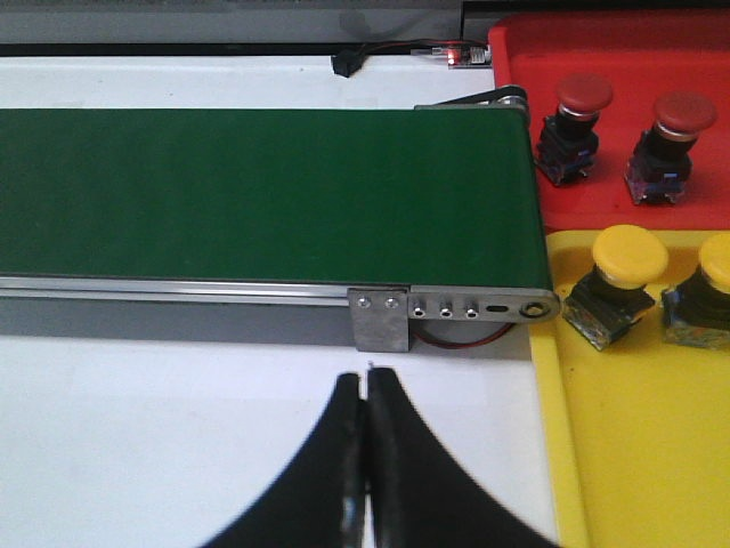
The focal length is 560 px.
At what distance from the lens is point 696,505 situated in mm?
292

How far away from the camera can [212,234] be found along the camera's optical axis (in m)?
0.336

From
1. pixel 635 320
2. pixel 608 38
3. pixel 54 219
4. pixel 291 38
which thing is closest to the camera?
pixel 635 320

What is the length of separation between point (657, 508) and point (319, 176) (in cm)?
26.4

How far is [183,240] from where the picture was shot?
1.096ft

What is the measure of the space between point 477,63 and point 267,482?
409 millimetres

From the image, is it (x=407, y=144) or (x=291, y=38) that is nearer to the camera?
(x=407, y=144)

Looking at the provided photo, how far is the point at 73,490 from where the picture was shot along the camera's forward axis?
0.321 metres

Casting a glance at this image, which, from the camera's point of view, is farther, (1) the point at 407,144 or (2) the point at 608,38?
(2) the point at 608,38

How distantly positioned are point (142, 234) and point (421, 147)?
0.603ft

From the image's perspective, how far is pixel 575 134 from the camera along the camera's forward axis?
0.402 m

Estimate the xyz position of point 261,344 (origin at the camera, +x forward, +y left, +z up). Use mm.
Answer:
(370, 66, -55)

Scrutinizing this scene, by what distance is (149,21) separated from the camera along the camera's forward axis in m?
0.558

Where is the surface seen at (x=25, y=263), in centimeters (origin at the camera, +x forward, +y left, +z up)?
(33.1, 19.6, -0.1)

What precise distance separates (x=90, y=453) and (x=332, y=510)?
1.048 feet

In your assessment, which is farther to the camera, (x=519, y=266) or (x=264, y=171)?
(x=264, y=171)

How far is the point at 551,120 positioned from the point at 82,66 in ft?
1.512

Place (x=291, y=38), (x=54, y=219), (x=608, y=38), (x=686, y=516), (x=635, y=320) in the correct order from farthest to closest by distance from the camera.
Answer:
(x=291, y=38) → (x=608, y=38) → (x=54, y=219) → (x=635, y=320) → (x=686, y=516)

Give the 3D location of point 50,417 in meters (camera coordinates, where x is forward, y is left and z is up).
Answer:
(0.349, 0.191, -0.096)

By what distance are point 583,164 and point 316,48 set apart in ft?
0.956

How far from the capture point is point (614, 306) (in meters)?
0.322

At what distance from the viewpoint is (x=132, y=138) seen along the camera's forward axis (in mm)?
394

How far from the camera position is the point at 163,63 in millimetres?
570
